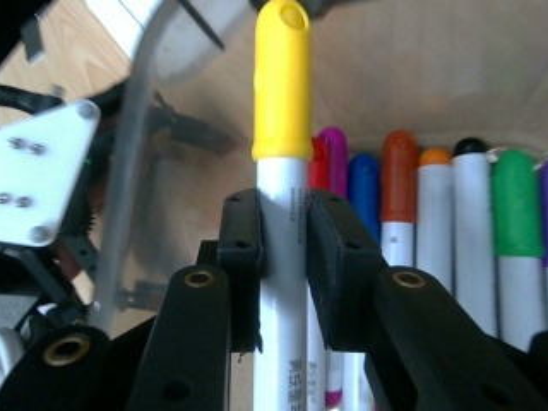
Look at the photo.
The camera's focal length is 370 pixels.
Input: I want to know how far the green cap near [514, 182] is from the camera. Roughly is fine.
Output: 16 centimetres
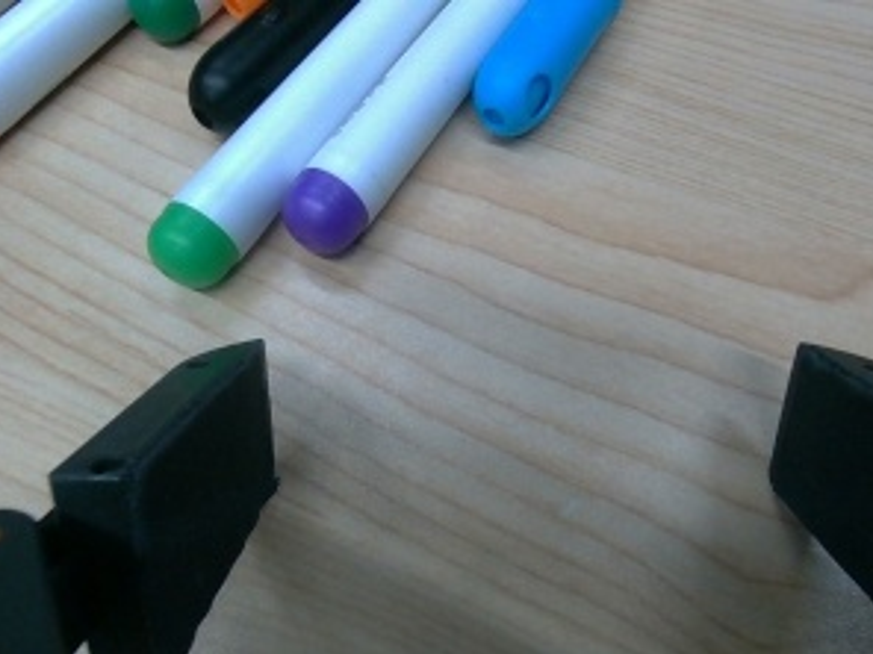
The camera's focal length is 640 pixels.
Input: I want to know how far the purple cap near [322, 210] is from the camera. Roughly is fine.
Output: 11 centimetres
